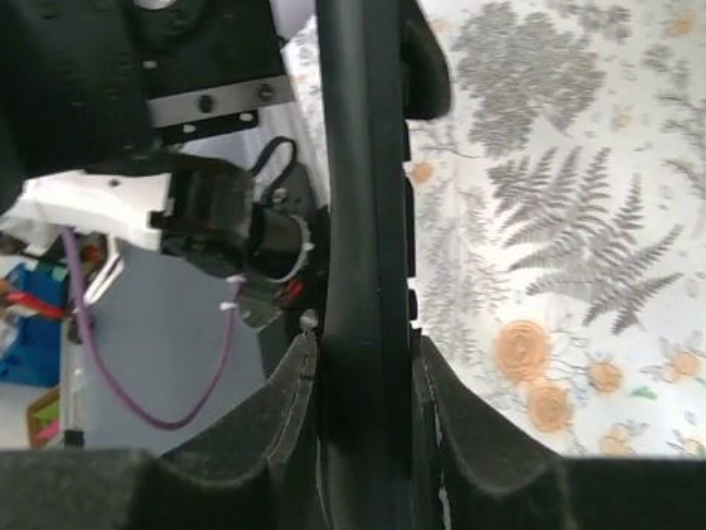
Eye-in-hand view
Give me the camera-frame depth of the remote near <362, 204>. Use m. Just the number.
0.106
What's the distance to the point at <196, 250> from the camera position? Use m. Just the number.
0.455
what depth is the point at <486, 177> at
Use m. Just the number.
0.428
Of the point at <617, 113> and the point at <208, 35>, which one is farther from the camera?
point at <617, 113>
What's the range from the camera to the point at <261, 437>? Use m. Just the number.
0.082
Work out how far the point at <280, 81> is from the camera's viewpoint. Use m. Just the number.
0.199
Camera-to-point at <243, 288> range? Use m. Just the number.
0.604
